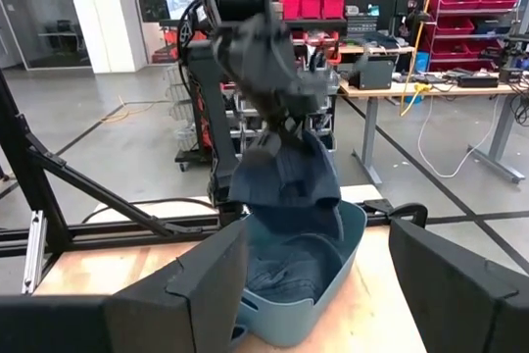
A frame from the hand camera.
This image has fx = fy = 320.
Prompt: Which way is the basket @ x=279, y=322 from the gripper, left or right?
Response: Left.

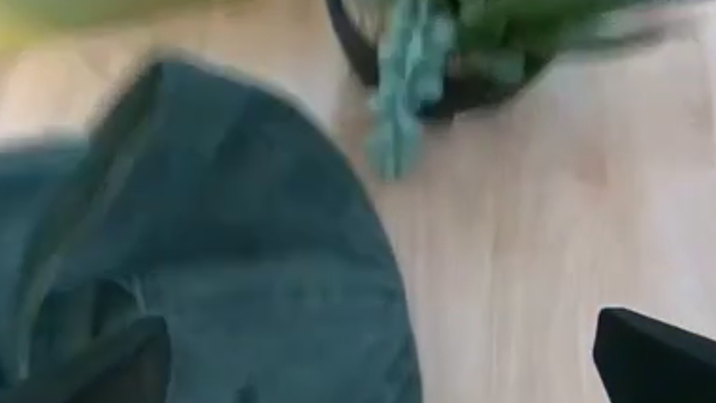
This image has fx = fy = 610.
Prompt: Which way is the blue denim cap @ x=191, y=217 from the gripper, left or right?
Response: Left.

